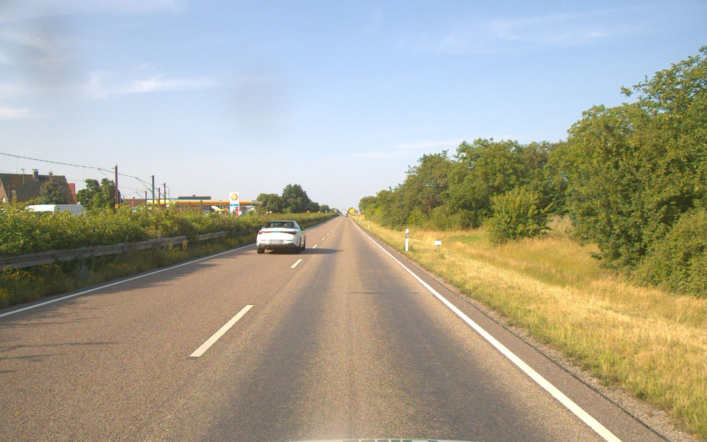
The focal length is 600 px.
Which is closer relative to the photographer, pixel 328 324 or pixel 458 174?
pixel 328 324

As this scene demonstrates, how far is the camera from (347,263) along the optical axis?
20.5m

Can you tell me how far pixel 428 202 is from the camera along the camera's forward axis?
250 ft

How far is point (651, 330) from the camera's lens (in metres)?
8.25

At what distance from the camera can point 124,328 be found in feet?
27.2

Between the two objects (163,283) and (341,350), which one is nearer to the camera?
(341,350)

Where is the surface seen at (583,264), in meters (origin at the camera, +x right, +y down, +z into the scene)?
(9.68, 1.75, 25.09)

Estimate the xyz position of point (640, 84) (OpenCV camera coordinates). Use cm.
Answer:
(1567, -713, 3261)

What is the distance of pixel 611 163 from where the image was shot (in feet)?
73.0

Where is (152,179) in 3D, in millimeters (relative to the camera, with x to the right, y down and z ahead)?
(-25501, -5065, 76313)

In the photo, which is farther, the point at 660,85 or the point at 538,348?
the point at 660,85

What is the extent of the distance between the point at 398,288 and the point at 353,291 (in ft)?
3.71

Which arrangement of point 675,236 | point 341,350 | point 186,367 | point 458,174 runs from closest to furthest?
1. point 186,367
2. point 341,350
3. point 675,236
4. point 458,174

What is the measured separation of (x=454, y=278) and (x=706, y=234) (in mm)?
8409

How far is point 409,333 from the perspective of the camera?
26.7ft

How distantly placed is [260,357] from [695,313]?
9619 mm

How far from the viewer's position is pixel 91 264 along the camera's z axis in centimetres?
1485

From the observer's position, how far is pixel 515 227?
40.9 meters

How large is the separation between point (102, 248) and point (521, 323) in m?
11.3

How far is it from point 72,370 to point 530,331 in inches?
232

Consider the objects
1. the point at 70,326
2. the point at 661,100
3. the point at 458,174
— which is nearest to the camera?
the point at 70,326

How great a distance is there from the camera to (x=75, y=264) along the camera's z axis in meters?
14.2

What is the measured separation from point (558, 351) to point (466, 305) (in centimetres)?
345
